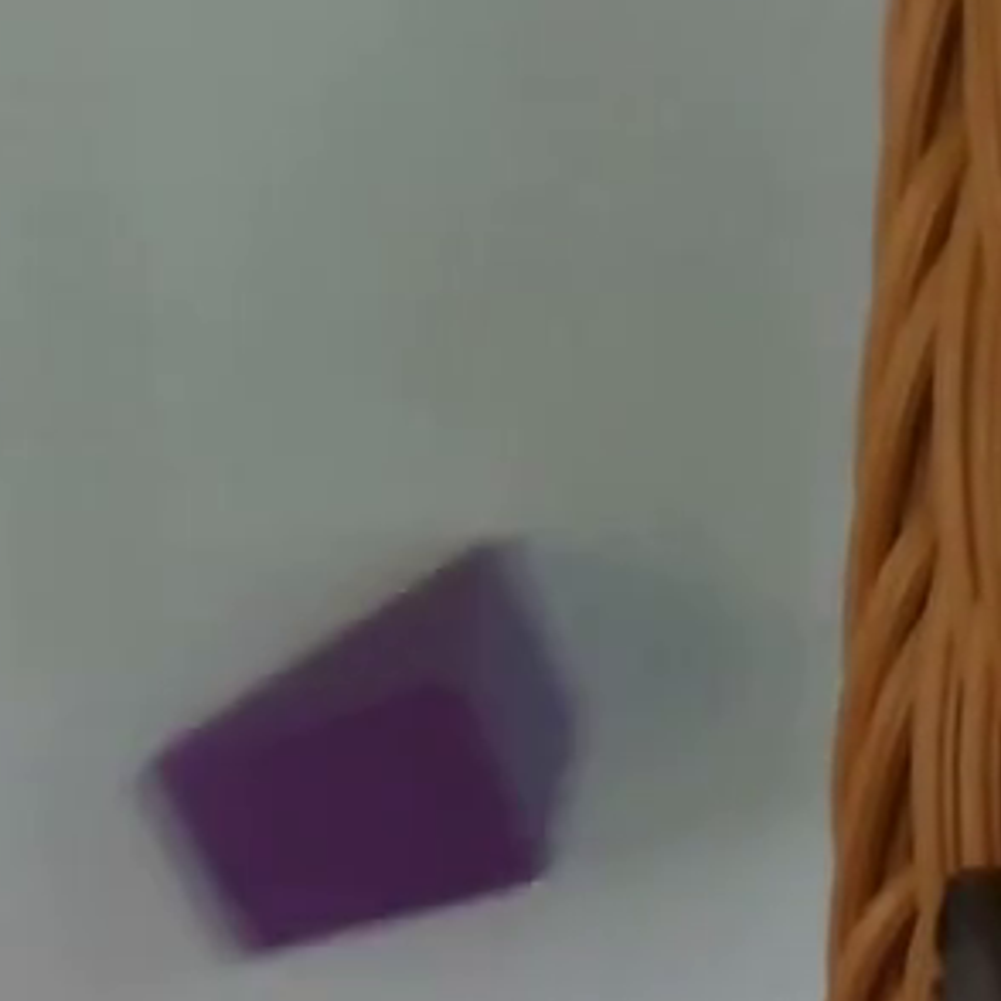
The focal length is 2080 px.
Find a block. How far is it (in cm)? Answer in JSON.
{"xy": [383, 777], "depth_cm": 25.1}
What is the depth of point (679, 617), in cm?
29.5
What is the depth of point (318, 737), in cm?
25.2
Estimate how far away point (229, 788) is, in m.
0.26
